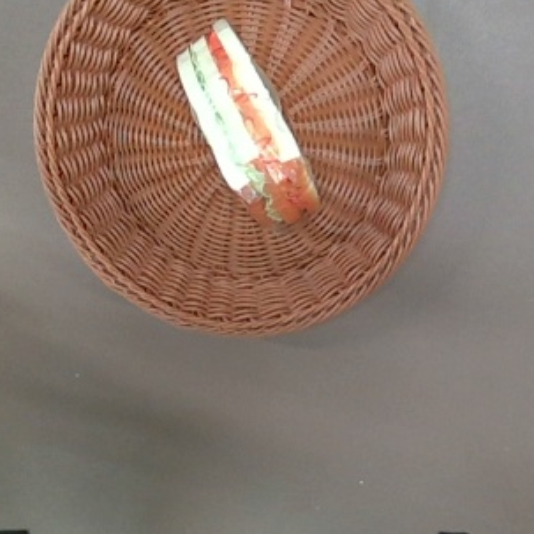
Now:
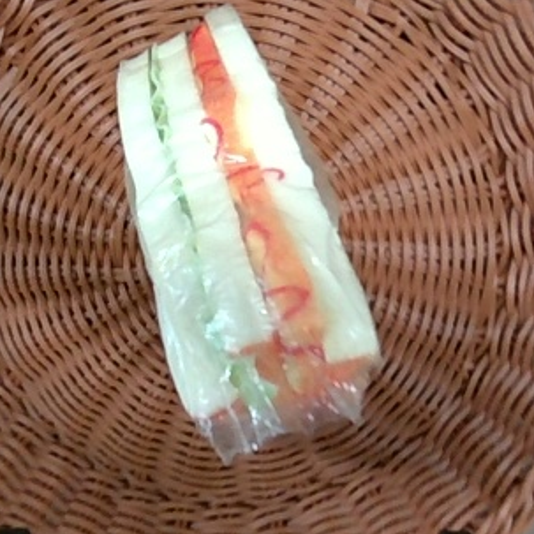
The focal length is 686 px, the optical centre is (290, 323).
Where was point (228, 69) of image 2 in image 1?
[226, 51]
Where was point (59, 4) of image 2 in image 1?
[141, 32]
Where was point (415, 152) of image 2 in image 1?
[327, 72]
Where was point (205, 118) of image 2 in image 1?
[221, 76]
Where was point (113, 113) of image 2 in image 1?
[177, 81]
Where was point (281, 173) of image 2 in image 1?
[255, 94]
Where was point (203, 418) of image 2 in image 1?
[238, 191]
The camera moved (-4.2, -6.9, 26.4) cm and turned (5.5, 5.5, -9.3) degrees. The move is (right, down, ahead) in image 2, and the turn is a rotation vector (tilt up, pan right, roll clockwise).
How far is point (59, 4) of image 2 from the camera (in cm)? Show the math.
Same point in image 1: (141, 32)
Lens distortion: small
Without the rotation = (141, 32) rotated by (-5.5, -5.5, 9.3) degrees = (121, 76)
Shift in y = 76 - 4 = 72 px
Pixels from centre = 76 - 323 = -247 px
Depth = (focal length × move down - pixels from centre × move ahead) / shift = (686 × (-6.9) - (-247) × 26.4) / 72 = (-4733.4 - (-6520.8)) / 72 = 1787.4 / 72 = 24.8 cm
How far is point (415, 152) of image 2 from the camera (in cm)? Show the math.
Same point in image 1: (327, 72)
Lens distortion: small
Without the rotation = (327, 72) rotated by (-5.5, -5.5, 9.3) degrees = (295, 148)
Shift in x = 295 - 415 = -120 px
Pixels from centre = 295 - 290 = 5 px
Depth = (focal length × move right - pixels from centre × move ahead) / shift = (686 × (-4.2) - 5 × 26.4) / (-120) = (-2881.2 - 132) / (-120) = -3013.2 / (-120) = 25.1 cm
